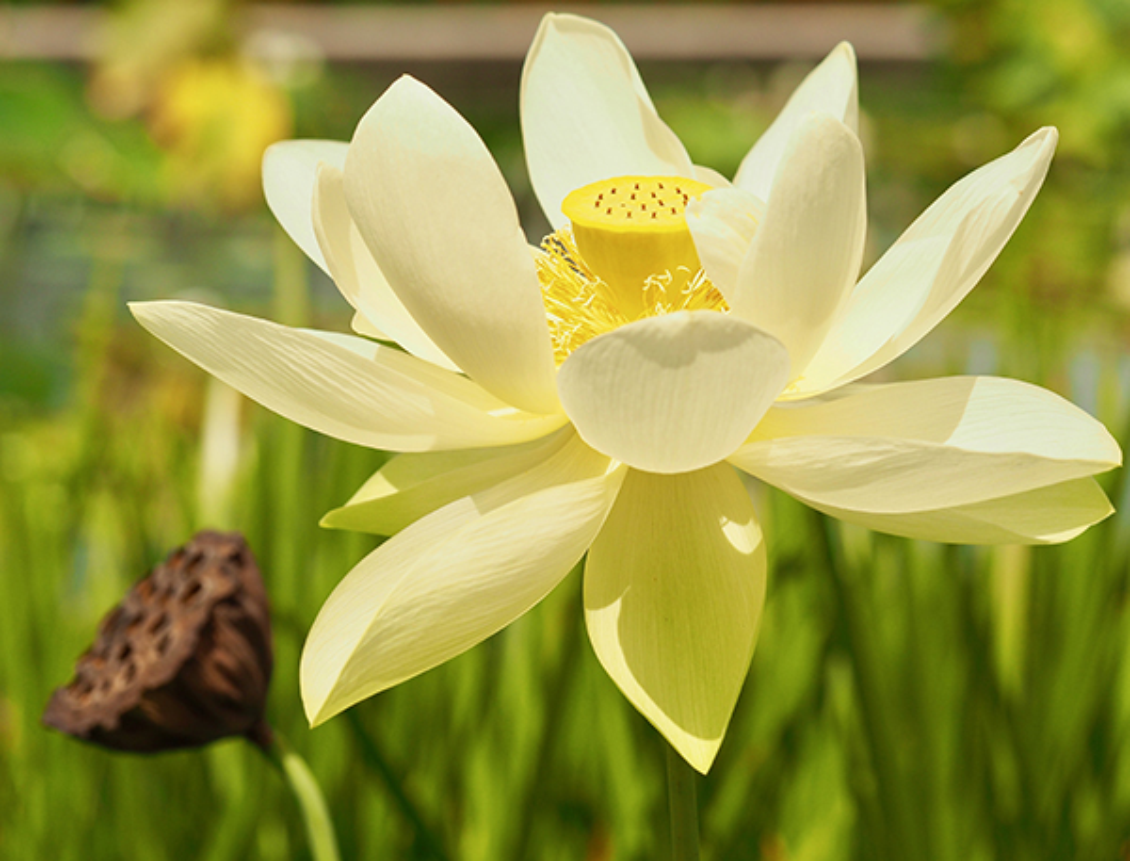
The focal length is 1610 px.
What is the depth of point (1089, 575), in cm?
49.5
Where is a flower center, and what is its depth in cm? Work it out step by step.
Pixel: (622, 259)
Edges: (548, 321), (707, 185)
Span in pixels = √((707 − 548)² + (321 − 185)²) = 209 px
Actual span ≈ 4.9 cm
Distance = focal length × actual span ÷ span in pixels = 1610 × 4.9 ÷ 209 = 37.7 cm
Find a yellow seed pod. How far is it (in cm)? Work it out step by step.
Pixel: (633, 232)
Edges: (596, 272), (682, 178)
Span in pixels = √((682 − 596)² + (272 − 178)²) = 127 px
Actual span ≈ 2.9 cm
Distance = focal length × actual span ÷ span in pixels = 1610 × 2.9 ÷ 127 = 36.8 cm
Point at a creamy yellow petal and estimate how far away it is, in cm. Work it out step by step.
Pixel: (341, 381)
Edges: (130, 309), (552, 430)
Span in pixels = √((552 − 130)² + (430 − 309)²) = 439 px
Actual span ≈ 9.2 cm
Distance = focal length × actual span ÷ span in pixels = 1610 × 9.2 ÷ 439 = 33.7 cm
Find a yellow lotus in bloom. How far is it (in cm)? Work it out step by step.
Pixel: (631, 377)
Edges: (134, 309), (1113, 445)
Span in pixels = √((1113 − 134)² + (445 − 309)²) = 988 px
Actual span ≈ 20.3 cm
Distance = focal length × actual span ÷ span in pixels = 1610 × 20.3 ÷ 988 = 33.1 cm
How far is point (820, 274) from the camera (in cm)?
32.6
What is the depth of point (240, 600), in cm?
35.6
